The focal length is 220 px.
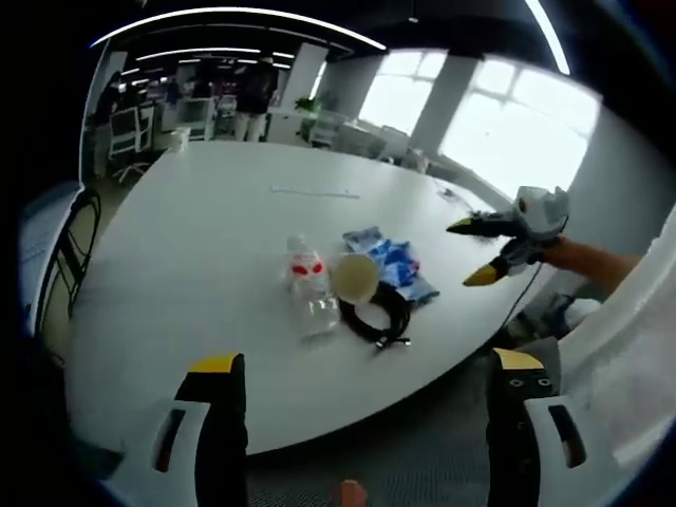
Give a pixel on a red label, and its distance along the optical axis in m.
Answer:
(300, 269), 0.305 m

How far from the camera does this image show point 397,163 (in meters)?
2.337

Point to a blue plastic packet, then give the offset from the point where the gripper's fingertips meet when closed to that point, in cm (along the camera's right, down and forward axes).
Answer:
[398,266], offset (8.0, -3.9, 32.1)

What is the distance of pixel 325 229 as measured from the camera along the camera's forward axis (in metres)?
0.506

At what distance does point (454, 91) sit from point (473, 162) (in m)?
1.113

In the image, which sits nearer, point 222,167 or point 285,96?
point 222,167

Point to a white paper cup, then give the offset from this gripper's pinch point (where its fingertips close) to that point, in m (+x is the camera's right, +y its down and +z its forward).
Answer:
(357, 278), offset (-0.001, -0.026, 0.189)

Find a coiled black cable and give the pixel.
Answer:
(382, 317)

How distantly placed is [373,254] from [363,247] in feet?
0.110

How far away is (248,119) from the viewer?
2032 mm

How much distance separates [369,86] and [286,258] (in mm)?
4894

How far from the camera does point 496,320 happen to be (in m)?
0.461

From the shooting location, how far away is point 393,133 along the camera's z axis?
2213mm

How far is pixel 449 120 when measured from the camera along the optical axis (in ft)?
7.935

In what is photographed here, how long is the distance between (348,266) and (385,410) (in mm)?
200

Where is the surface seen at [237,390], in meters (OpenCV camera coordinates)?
(-0.049, 0.052, 0.069)

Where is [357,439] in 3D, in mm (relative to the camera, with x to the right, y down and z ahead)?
(-3, 208, 200)

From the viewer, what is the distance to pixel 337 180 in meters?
0.796

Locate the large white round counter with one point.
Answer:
(190, 243)

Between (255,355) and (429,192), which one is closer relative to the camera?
(255,355)

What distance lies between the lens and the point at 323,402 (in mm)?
221

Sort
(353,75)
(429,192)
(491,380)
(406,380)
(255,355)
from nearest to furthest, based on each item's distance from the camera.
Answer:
(491,380)
(255,355)
(406,380)
(429,192)
(353,75)
